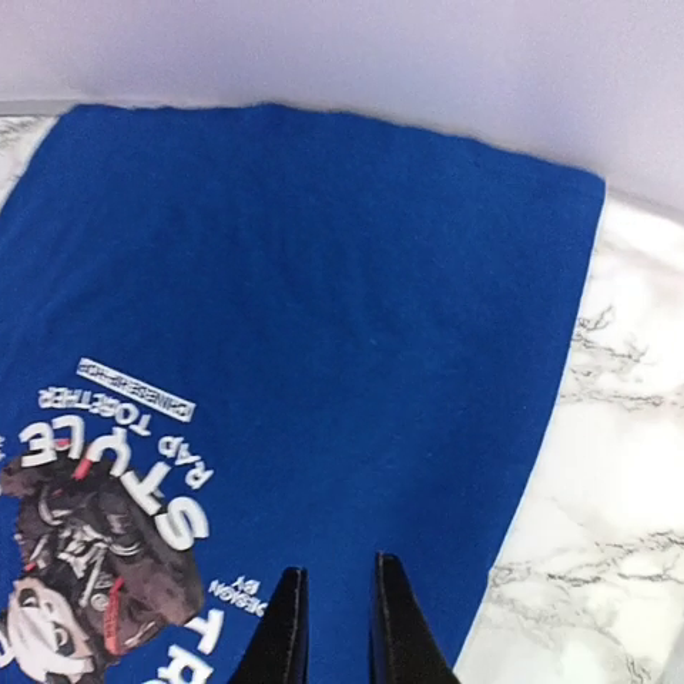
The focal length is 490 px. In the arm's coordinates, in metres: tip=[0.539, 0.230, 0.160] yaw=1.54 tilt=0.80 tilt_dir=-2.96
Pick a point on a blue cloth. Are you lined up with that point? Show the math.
Blue cloth: pixel (308, 312)
Where the gripper would land, going straight down: (386, 532)
Offset right in the image ~ -0.041 m
Offset up in the image ~ 0.123 m
Image right, in the arm's axes = (cos(yaw), sin(yaw)) = (cos(1.54), sin(1.54)) = (0.031, 1.000)
Image up, in the arm's axes = (-sin(yaw), cos(yaw)) = (-1.000, 0.031)
Move = offset right * image right + offset up * image up = -0.041 * (0.031, 1.000) + 0.123 * (-1.000, 0.031) = (-0.124, -0.037) m
Target = tip + move = (0.539, 0.230) + (-0.124, -0.037) = (0.415, 0.193) m
Distance to move = sqrt((-0.124)**2 + (-0.037)**2) = 0.129 m
Lined up (within 0.02 m)? 0.129 >= 0.02, so no
